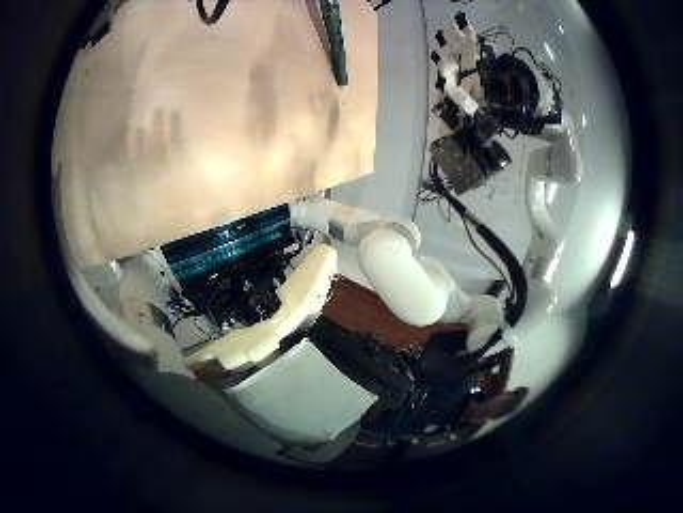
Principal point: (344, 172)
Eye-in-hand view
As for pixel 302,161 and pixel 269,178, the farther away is pixel 302,161.
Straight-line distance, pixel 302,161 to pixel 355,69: 37.0 cm.
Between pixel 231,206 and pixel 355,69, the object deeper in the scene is pixel 355,69.
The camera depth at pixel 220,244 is 28.3 cm.
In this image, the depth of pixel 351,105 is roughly 51.2 cm.
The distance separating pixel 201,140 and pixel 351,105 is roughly 43.4 cm.
